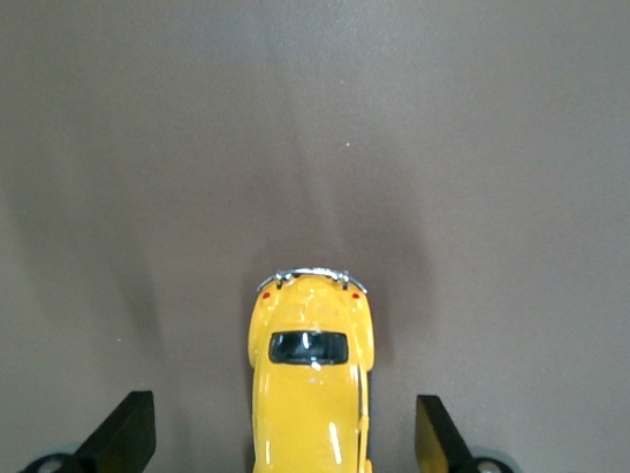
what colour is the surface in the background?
brownish grey
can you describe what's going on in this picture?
a shiny yellow toy car, shaped like a classic beetle, sits on a plain brownish-grey surface and is seen from above. two dark gripper fingers come in from the bottom, one on each side of it. soft shadows fall across the surface.
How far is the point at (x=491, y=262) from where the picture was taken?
It's 0.174 m away.
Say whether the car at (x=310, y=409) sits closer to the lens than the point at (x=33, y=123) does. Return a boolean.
True
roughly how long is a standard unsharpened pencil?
about 19 cm
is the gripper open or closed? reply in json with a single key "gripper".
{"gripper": "open"}
